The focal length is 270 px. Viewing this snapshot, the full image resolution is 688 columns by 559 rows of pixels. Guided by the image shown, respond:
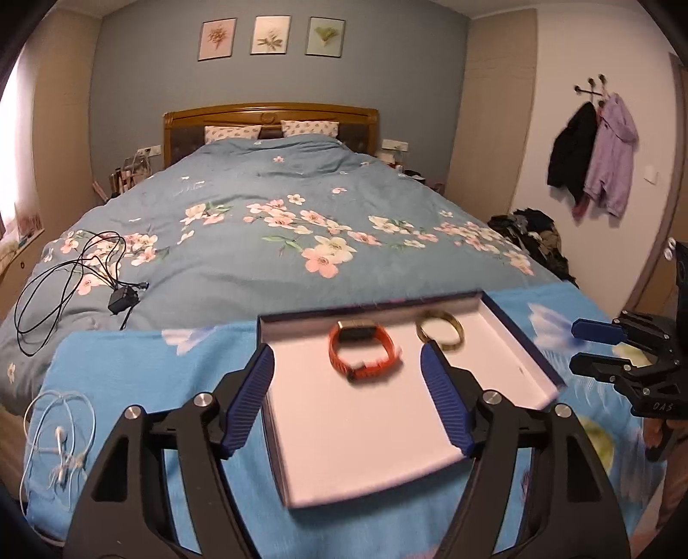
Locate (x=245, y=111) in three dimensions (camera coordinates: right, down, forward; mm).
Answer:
(-792, -1296, 1663)

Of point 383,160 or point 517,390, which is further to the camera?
point 383,160

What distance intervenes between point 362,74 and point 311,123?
0.690 metres

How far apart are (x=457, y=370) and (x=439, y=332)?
0.225 metres

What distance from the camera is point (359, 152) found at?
203.7cm

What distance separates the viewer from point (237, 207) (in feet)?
2.183

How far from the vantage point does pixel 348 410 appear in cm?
21.0

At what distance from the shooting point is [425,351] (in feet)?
0.375

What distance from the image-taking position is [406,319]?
12.22 inches

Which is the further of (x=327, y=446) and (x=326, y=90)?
(x=326, y=90)

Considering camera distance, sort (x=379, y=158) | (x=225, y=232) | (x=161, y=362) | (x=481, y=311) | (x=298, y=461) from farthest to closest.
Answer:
(x=379, y=158)
(x=225, y=232)
(x=481, y=311)
(x=161, y=362)
(x=298, y=461)

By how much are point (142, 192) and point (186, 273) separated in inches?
34.72

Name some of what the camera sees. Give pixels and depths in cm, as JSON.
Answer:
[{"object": "white box", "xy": [365, 430], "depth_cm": 19.6}, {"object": "orange watch", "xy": [363, 349], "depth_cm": 27.2}]

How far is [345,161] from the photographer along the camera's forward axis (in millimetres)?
1637

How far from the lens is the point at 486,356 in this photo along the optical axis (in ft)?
0.906

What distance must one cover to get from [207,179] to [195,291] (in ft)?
2.622

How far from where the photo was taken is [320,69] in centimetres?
165.7

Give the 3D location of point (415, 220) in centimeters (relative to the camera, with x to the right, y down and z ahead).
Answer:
(24.2, -20.2, 91.0)
